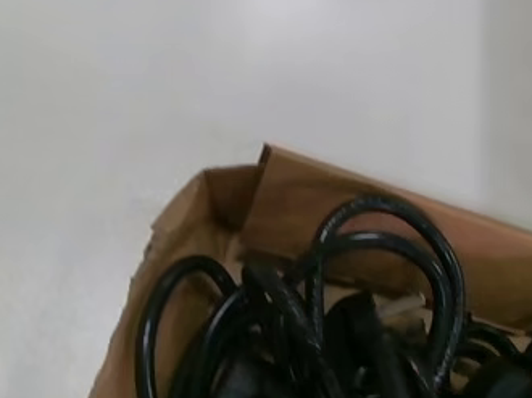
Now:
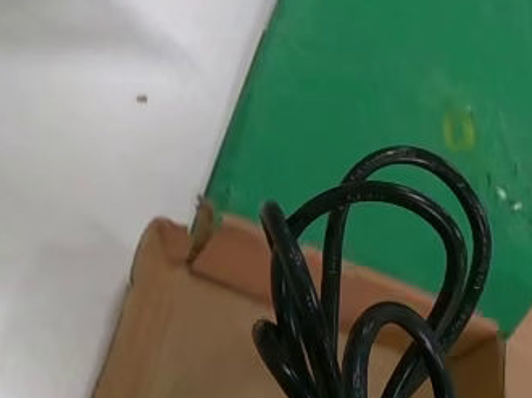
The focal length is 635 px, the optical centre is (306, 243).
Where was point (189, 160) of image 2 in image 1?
out of view
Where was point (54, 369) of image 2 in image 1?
[523, 19]
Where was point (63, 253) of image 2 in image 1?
out of view
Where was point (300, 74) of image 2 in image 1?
out of view
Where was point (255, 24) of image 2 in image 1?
out of view
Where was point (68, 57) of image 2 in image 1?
out of view
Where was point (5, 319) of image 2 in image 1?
out of view
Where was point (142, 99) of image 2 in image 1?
out of view
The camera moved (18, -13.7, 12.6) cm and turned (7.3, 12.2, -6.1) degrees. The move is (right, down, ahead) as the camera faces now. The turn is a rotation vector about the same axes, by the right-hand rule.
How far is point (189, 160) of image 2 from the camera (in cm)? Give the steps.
In image 1: out of view, so can't triangulate
Depth ≈ 39.1 cm
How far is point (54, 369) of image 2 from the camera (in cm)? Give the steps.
In image 1: (523, 19)
Lens distortion: small
Corrected for the turn = (523, 19) rotated by (-7.3, -12.2, 6.1) degrees = (392, 130)
Shift in x = 392 − 54 = 338 px
Pixels from centre = 392 − 306 = 86 px
Depth = (focal length × move right − pixels from centre × move ahead) ÷ shift = (635 × 18 − 86 × 12.6) ÷ 338 = (11430 − 1083.6) ÷ 338 = 10346.4 ÷ 338 = 30.6 cm
